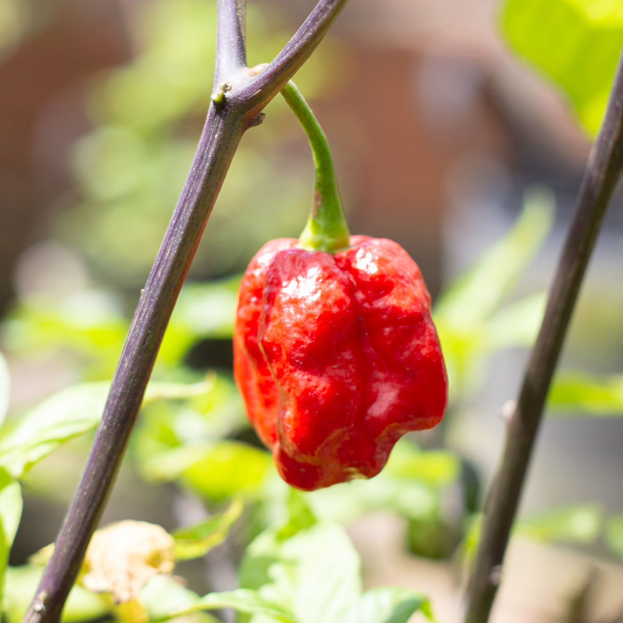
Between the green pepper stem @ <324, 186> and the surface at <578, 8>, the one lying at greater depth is the surface at <578, 8>.
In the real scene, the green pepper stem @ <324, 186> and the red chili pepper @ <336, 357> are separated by 3 centimetres, point to point.
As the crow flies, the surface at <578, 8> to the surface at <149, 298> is 12 centimetres.
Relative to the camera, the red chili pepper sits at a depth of 17 centimetres.
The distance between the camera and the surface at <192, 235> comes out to 16 centimetres.
